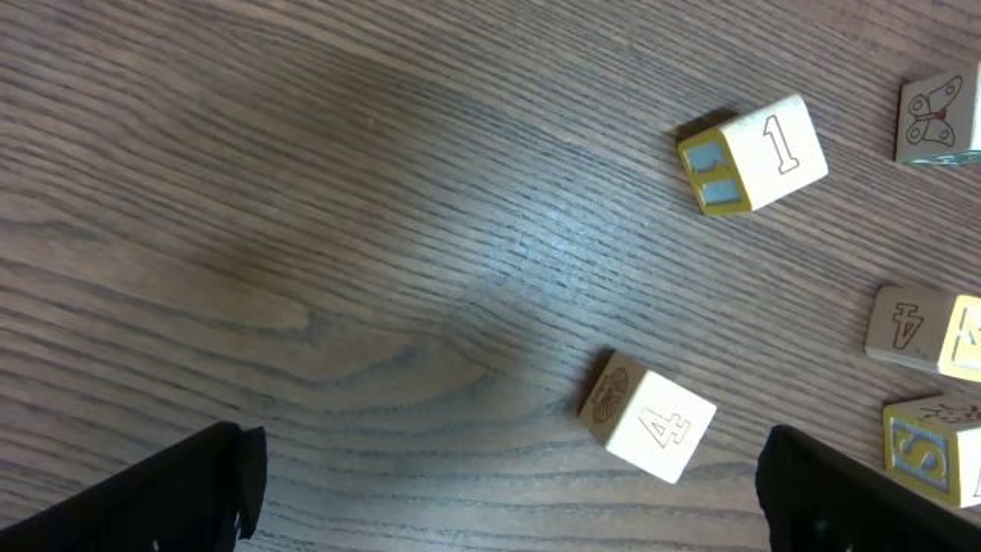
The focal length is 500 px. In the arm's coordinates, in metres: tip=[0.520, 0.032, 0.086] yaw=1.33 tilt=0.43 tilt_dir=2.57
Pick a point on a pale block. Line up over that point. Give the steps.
Pale block: pixel (646, 416)
Going straight down, the gripper lands at: (452, 358)
Gap right in the picture: about 0.061 m
Gap up in the picture: about -0.015 m
Picture right, in the arm's axes = (cos(yaw), sin(yaw)) = (cos(1.33), sin(1.33)) = (0.238, 0.971)
Picture up, in the arm's axes = (-sin(yaw), cos(yaw)) = (-0.971, 0.238)
Move = gap right * picture right + gap up * picture up = 0.061 * (0.238, 0.971) + (-0.015) * (-0.971, 0.238) = (0.029, 0.056) m
New position = tip + move = (0.520, 0.032) + (0.029, 0.056) = (0.549, 0.088) m
Length of the move = sqrt(0.029^2 + 0.056^2) = 0.063 m
Lined up before the move (within 0.02 m)? 0.063 >= 0.02, so no
